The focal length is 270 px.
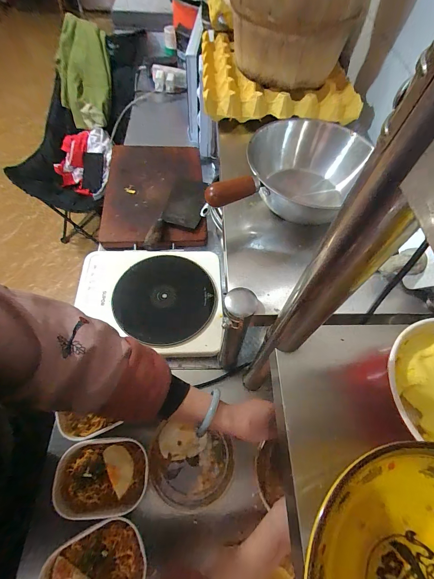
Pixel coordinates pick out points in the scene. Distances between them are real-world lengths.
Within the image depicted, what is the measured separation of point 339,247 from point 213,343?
0.407m

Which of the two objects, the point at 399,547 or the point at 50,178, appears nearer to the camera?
the point at 399,547

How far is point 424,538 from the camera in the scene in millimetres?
217

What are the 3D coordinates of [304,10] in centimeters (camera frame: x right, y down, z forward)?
(11.8, -37.8, 36.6)

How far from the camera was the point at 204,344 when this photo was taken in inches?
21.20

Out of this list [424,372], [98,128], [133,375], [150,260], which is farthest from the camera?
[98,128]

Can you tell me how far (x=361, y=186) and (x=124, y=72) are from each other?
1466 mm

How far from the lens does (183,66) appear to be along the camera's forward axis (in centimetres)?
103.3

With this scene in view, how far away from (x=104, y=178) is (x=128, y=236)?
2.686ft

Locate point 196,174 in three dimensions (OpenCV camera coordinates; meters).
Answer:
(-0.062, -0.344, 0.810)

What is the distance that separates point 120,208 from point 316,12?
556 millimetres

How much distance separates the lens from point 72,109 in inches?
50.84

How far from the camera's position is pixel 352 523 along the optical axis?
0.212 meters

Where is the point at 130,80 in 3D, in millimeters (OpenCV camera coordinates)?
(-383, -922, 1193)

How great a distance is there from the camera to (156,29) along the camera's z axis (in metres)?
1.161

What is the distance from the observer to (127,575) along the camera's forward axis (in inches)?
14.43

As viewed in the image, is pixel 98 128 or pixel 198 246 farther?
pixel 98 128

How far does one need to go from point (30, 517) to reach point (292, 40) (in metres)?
0.940

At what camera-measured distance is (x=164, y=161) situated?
834 mm

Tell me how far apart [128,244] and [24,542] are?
0.603 metres

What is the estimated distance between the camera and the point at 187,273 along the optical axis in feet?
1.994

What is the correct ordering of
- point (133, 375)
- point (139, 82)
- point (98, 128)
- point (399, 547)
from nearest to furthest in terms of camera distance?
point (399, 547) → point (133, 375) → point (139, 82) → point (98, 128)

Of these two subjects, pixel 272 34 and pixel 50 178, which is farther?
pixel 50 178
